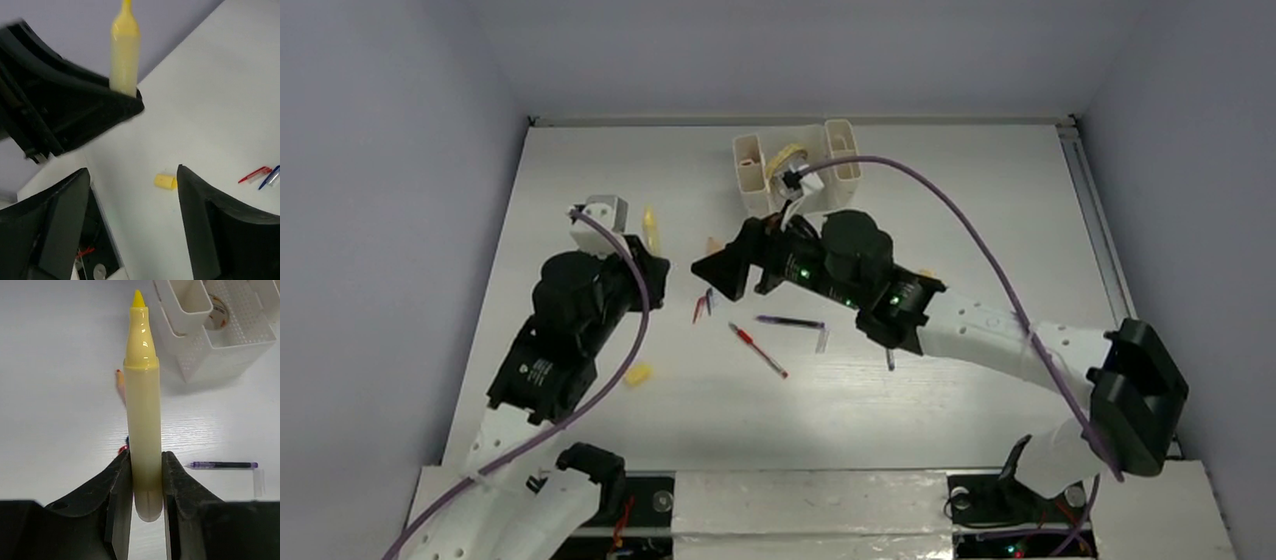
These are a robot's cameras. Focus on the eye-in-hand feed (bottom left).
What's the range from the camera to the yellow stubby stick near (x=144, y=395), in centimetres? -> 10.1 centimetres
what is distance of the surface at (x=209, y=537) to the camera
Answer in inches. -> 1.2 inches
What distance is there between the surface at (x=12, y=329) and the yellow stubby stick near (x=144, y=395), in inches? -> 15.4 inches
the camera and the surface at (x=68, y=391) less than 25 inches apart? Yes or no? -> yes
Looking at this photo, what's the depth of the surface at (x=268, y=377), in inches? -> 19.4 inches
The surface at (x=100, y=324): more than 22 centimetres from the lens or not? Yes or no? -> yes
